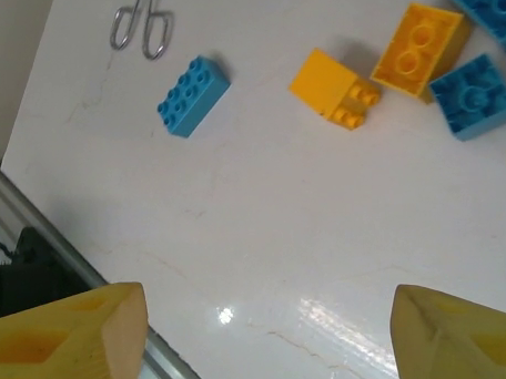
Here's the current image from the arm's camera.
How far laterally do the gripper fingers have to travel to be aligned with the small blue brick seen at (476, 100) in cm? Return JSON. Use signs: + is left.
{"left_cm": -10.9}
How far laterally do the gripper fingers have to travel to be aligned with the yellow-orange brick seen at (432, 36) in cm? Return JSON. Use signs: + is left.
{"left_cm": -8.8}
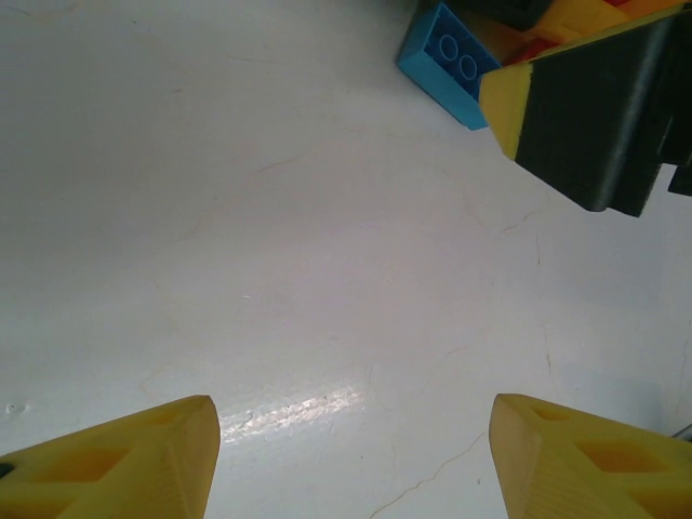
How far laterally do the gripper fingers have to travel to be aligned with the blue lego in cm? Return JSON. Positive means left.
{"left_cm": -4.7}
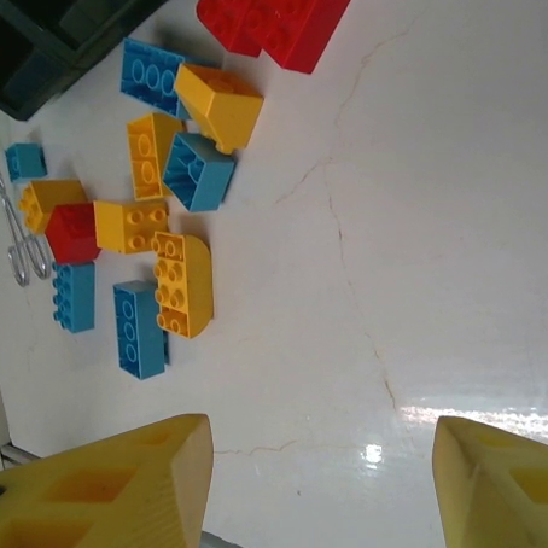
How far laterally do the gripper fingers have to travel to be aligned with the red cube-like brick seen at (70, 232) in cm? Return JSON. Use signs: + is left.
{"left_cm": 18.9}
